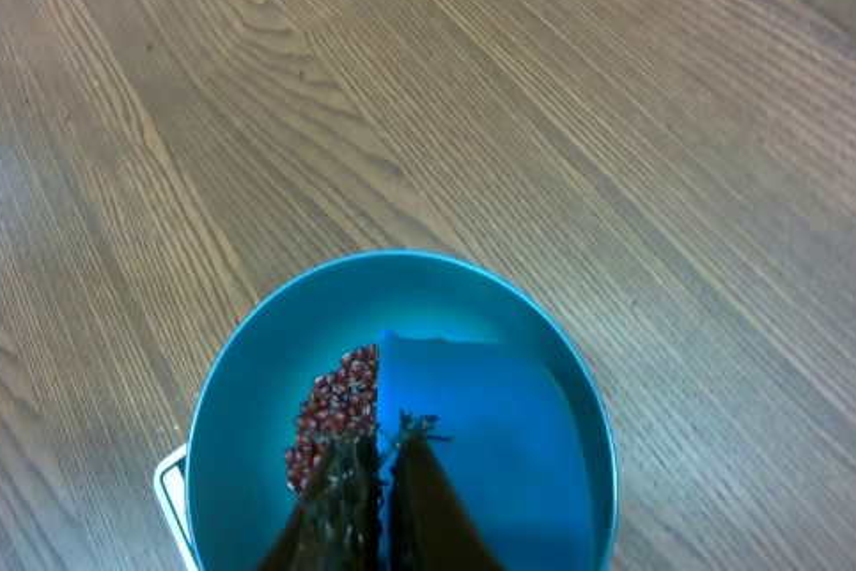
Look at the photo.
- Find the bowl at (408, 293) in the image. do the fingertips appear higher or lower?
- Lower
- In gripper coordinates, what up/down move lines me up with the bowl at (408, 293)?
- Down: 5.8 cm
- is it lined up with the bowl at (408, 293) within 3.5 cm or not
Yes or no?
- No
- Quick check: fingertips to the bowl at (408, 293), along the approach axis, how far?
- 16.3 cm
